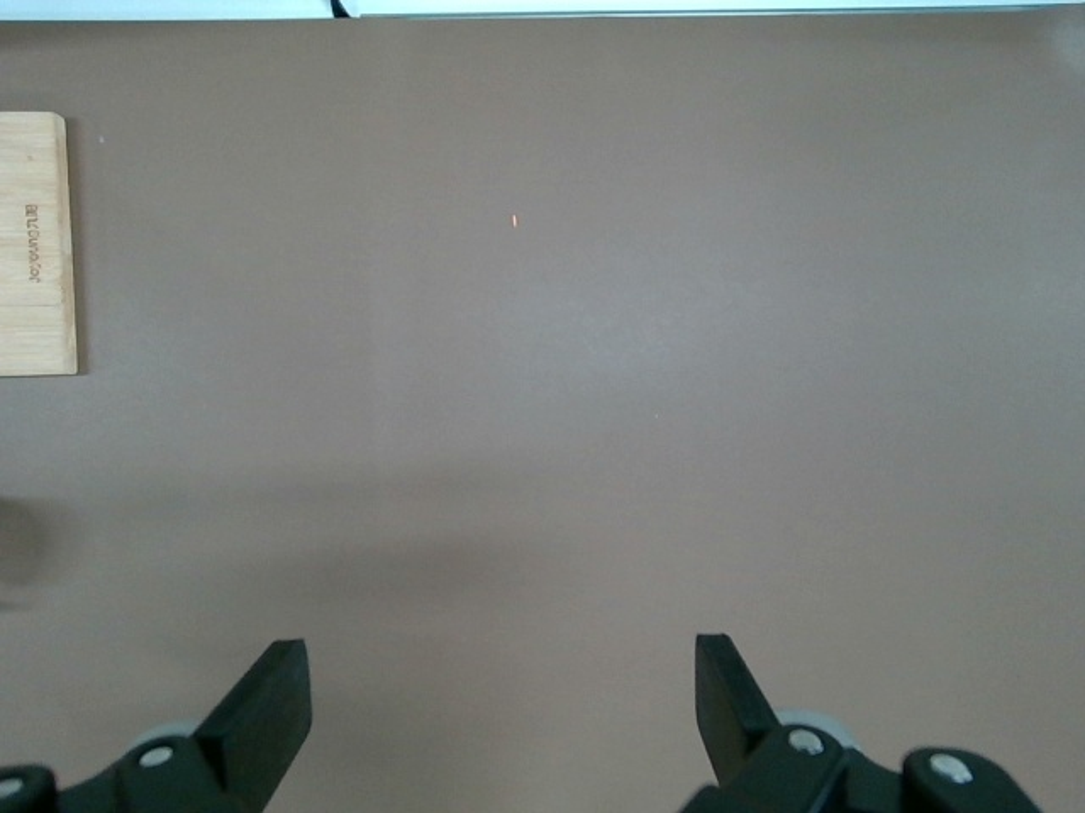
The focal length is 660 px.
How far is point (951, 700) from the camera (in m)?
0.653
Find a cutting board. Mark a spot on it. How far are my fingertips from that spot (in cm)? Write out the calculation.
Where the fingertips would meet: pixel (503, 647), depth ≈ 16.4 cm
Cutting board: pixel (36, 221), depth ≈ 58.7 cm
Ahead = object depth − fingertip depth = 58.7 − 16.4 = 42.3 cm
Right of the fingertips ≈ -45.0 cm
Down from the fingertips ≈ -23.0 cm
Total distance = √(ahead² + right² + down²) = √(42.3² + (-45.0)² + (-23.0)²) = 65.9 cm
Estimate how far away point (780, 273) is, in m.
0.634
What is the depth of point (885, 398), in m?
0.641
